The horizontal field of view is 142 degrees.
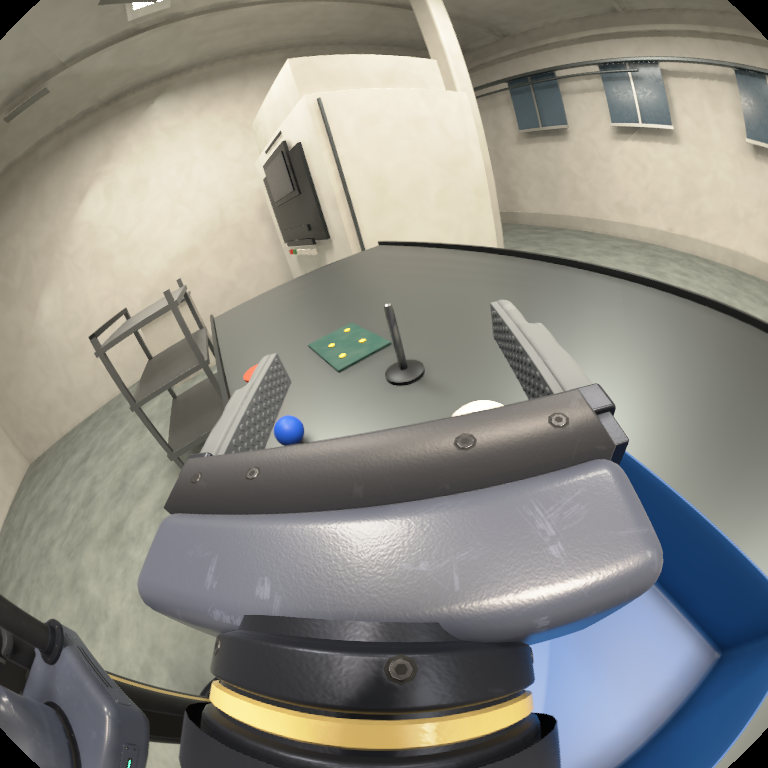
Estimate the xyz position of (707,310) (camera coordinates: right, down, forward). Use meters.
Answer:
(0.865, -0.196, 0.488)

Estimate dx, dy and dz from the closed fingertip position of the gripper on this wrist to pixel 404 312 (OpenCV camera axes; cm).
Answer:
(5.7, -17.5, 68.0)

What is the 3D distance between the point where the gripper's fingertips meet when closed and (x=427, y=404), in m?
0.362

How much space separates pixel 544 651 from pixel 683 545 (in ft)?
0.503

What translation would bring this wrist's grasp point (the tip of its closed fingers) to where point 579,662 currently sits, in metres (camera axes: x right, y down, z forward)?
(0.174, 0.268, 0.001)

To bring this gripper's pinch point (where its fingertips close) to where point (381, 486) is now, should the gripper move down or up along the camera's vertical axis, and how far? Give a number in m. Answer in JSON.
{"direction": "down", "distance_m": 0.040}

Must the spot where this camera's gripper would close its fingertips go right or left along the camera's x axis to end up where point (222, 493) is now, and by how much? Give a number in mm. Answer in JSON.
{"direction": "left", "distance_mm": 39}

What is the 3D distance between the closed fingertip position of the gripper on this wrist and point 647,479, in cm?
24.1

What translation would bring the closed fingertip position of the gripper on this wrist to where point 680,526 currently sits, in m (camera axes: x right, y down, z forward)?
(0.242, 0.136, -0.004)

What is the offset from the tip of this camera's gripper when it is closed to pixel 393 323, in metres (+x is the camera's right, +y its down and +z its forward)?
(0.017, -0.083, 0.370)

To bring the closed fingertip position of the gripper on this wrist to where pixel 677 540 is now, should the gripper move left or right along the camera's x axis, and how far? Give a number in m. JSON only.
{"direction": "right", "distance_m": 0.249}

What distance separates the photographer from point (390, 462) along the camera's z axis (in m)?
0.062

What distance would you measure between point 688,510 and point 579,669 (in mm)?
167

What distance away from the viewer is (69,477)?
2174 mm

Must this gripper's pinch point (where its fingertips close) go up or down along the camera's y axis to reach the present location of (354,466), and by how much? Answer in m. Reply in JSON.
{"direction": "down", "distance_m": 0.038}

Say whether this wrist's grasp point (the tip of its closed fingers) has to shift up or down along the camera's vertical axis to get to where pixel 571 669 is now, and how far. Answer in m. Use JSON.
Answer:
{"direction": "down", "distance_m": 0.272}

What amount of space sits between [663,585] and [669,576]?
2.0 cm

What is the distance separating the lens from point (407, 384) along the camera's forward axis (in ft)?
1.844

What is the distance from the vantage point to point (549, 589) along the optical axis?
0.033 m

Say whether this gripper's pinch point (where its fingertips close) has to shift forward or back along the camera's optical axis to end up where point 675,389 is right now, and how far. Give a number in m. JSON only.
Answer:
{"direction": "forward", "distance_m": 0.205}
